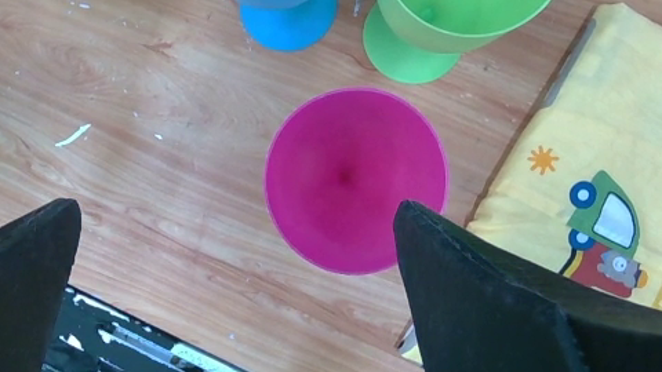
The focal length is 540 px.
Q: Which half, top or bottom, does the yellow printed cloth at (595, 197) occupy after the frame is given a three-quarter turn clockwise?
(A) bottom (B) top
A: B
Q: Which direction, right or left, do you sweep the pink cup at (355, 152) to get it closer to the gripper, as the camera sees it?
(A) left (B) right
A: A
